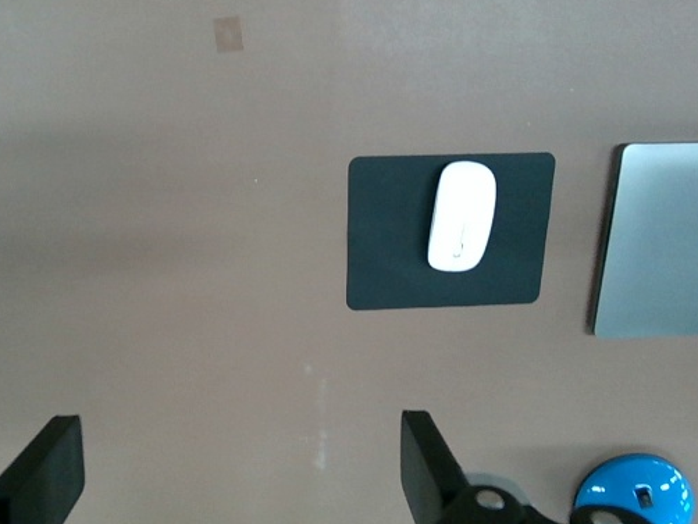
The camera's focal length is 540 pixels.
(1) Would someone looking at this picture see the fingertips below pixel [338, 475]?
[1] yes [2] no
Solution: [2]
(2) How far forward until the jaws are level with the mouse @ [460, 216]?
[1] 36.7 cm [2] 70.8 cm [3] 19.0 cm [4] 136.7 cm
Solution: [1]
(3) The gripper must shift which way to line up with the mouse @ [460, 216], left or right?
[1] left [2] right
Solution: [2]
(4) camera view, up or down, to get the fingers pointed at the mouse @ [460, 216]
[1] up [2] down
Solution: [1]
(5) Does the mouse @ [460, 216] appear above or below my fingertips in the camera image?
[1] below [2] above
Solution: [2]
